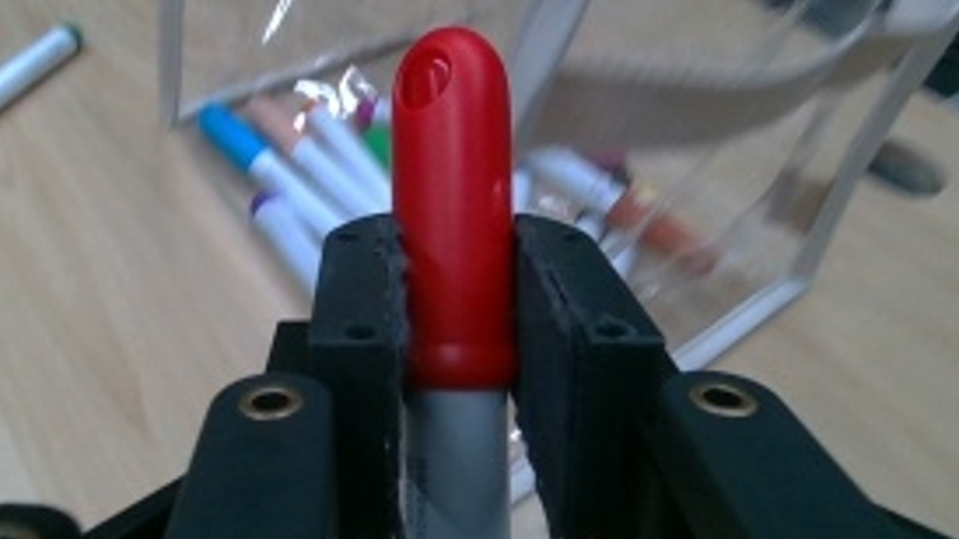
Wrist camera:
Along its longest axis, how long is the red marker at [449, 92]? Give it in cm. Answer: 4.9 centimeters
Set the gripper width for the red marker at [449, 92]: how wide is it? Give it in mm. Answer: 16 millimeters
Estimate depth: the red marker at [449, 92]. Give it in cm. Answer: 10.2 centimeters
